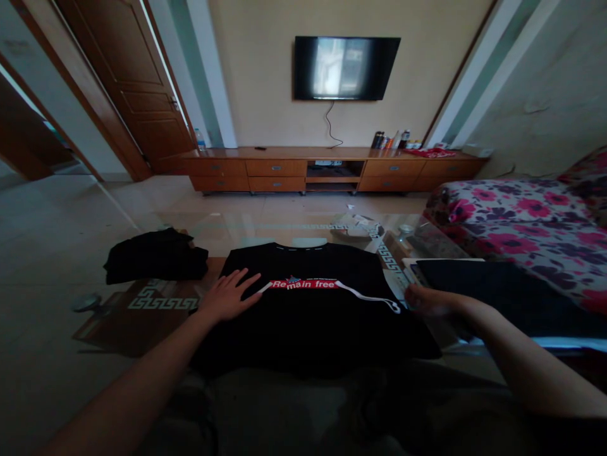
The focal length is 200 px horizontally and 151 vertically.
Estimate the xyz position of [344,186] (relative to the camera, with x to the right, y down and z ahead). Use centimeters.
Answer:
(34.5, -47.2, 170.7)

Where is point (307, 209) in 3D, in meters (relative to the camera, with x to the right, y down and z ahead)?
(0.030, -0.191, 1.532)

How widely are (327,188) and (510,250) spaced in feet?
4.106

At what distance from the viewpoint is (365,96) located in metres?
5.428

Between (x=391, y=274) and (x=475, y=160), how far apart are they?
163.8 centimetres

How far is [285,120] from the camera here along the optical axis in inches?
60.49

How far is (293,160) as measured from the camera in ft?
4.794

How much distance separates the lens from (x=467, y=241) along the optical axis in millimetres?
832

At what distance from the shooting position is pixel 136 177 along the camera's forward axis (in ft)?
5.729

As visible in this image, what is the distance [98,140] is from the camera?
4.961 ft

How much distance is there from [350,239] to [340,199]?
0.765 metres

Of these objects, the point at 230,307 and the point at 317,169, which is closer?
the point at 230,307

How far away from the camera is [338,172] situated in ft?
5.670

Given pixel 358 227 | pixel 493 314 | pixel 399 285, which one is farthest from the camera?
pixel 358 227

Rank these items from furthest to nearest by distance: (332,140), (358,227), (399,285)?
(332,140) > (358,227) > (399,285)

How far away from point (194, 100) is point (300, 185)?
1062mm

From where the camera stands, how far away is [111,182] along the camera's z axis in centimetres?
183.1

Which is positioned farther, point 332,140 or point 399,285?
point 332,140

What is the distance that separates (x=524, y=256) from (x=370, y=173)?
1100mm

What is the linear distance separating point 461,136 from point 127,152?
107.99 inches

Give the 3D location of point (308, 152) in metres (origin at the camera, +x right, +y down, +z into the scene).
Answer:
(0.041, -0.880, 1.738)

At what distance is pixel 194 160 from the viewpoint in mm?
1482
